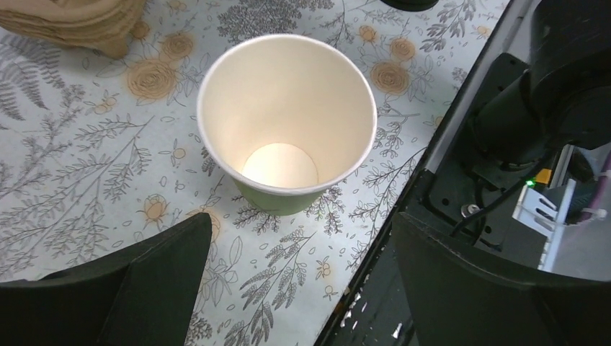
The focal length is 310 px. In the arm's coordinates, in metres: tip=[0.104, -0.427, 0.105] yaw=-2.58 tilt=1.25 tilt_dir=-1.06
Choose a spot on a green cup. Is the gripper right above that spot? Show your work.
Green cup: at (287, 115)
Going straight down, the gripper lands at: (286, 245)
Error right in the picture: about -0.006 m
Error up in the picture: about 0.083 m
Picture right, in the arm's axes = (cos(yaw), sin(yaw)) = (cos(-2.58), sin(-2.58)) = (-0.846, -0.533)
Picture up, in the arm's axes = (-sin(yaw), cos(yaw)) = (0.533, -0.846)
Move = error right * picture right + error up * picture up = -0.006 * (-0.846, -0.533) + 0.083 * (0.533, -0.846) = (0.049, -0.067) m
Goal = tip + move = (0.104, -0.427) + (0.049, -0.067) = (0.153, -0.494) m
Distance to move = sqrt(0.049^2 + (-0.067)^2) = 0.083 m
Lined up (within 0.02 m)? 0.083 >= 0.02, so no
